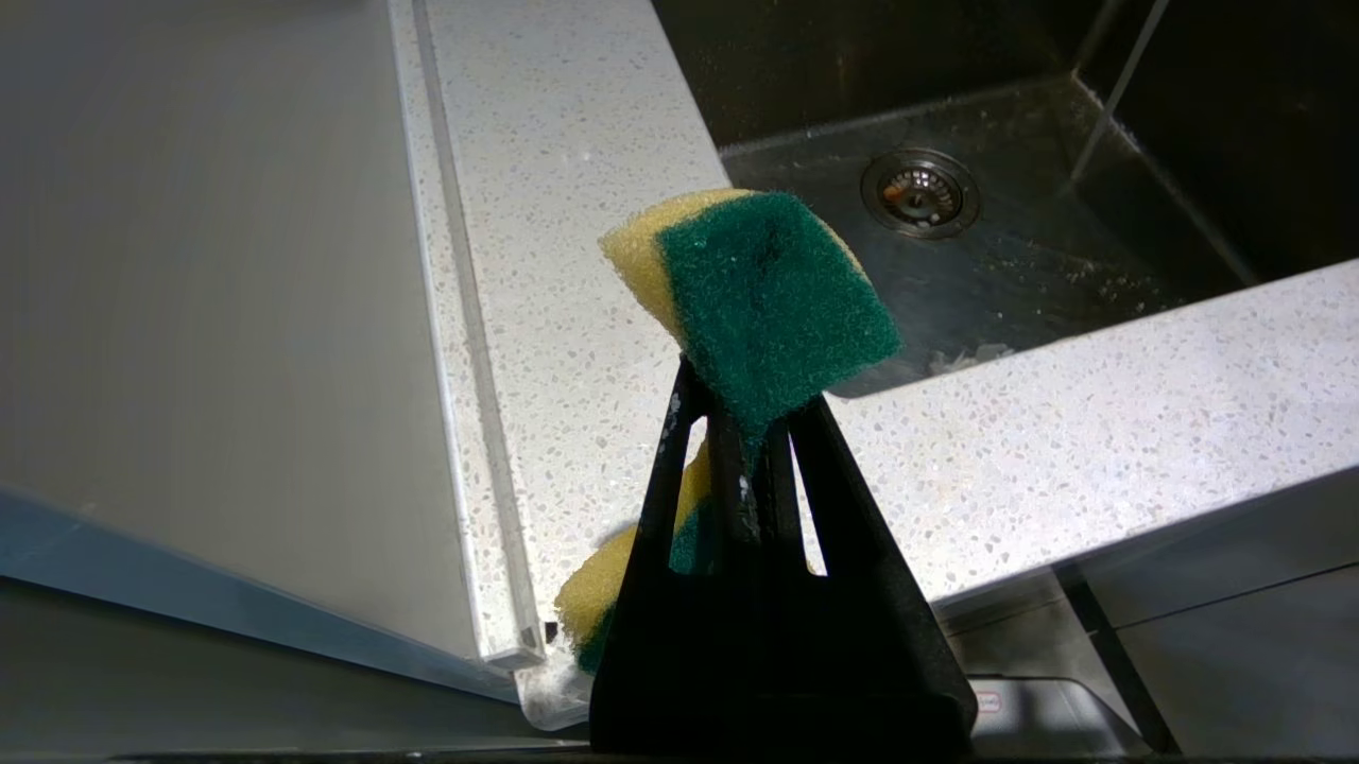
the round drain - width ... 11.8 cm
